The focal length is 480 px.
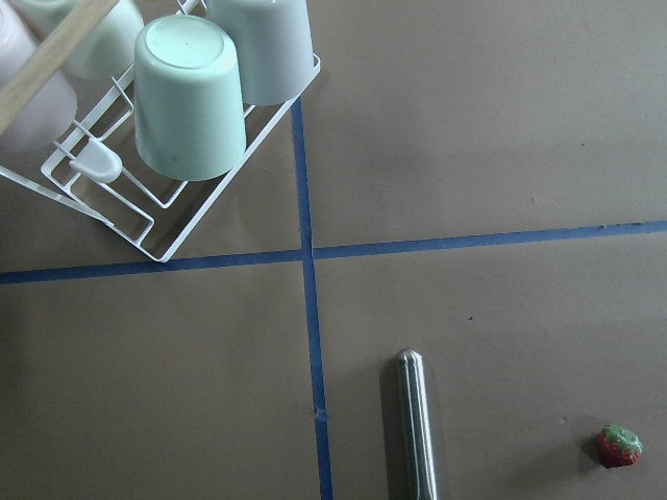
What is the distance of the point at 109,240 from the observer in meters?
0.416

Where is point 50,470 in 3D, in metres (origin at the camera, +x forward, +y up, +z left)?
(0.390, -0.176, 0.229)

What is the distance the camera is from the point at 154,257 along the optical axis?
0.408 m

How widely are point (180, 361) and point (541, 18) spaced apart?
0.455m

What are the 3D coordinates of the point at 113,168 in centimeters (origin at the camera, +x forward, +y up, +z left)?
(26.5, 4.6, 12.1)

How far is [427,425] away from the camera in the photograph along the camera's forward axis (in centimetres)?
39.0

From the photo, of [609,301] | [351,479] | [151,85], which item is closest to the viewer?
[151,85]

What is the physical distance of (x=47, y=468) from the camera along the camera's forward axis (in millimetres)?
390

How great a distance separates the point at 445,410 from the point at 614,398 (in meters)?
0.147

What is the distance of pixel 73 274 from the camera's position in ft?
1.349

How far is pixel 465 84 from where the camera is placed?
1.466 ft

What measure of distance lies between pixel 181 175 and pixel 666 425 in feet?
1.461

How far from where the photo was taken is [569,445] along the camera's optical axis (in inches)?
16.08

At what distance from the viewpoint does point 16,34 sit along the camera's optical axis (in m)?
0.283

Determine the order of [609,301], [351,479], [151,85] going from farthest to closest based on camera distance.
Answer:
[609,301] > [351,479] > [151,85]

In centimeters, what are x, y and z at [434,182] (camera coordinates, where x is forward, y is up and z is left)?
(43.4, 6.3, -8.9)

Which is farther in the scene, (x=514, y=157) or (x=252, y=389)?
(x=514, y=157)

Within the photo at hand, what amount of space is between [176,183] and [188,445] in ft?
0.723

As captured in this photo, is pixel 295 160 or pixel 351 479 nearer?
pixel 351 479

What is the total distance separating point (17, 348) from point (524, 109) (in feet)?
1.605

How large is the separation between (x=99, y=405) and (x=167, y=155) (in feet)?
0.732

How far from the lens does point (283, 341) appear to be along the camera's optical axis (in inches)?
16.17
